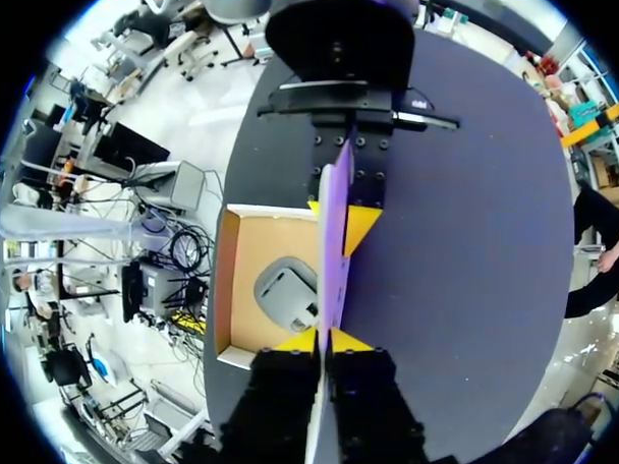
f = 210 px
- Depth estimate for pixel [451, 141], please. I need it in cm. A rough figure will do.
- approx. 25 centimeters
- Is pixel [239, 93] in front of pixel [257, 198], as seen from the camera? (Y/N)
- N
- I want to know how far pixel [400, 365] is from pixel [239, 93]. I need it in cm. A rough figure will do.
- approx. 168 centimeters
